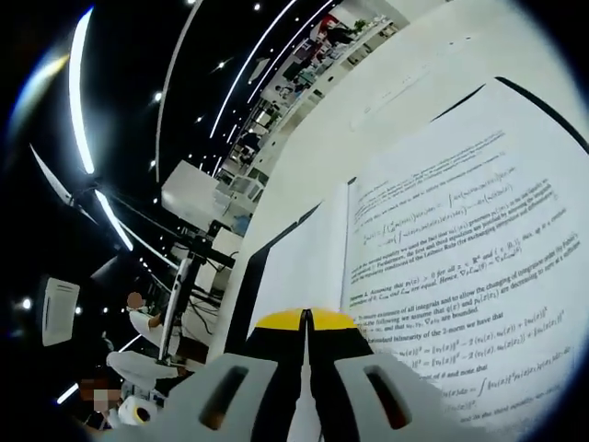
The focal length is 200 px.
In this picture, how far from the camera is the surface at (x=246, y=102)? Answer in mm. A rough figure will do. Say it as you would aloud. five thousand three millimetres
How much distance separates the camera from the surface at (x=259, y=108)? Answer in mm. A rough figure will do. Say it as you would aloud. five thousand seventy-five millimetres
Relative to the camera, is the surface at (x=420, y=240) farther off than the surface at (x=157, y=120)? (yes/no) no
Say whether the surface at (x=386, y=268) sits closer to the lens than the surface at (x=416, y=131) does. (yes/no) yes
